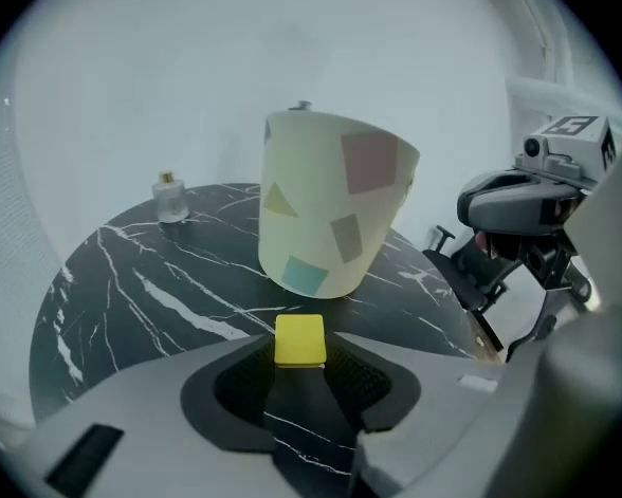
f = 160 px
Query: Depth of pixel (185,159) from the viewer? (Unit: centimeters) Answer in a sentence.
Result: Pixel (185,159) appears at a camera distance of 48.8 centimeters.
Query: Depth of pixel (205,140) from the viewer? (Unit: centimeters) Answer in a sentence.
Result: Pixel (205,140) appears at a camera distance of 47.6 centimeters.
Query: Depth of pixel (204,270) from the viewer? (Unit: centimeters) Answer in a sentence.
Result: Pixel (204,270) appears at a camera distance of 19.1 centimeters.
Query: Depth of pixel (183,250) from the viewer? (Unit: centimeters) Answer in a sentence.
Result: Pixel (183,250) appears at a camera distance of 21.1 centimeters.
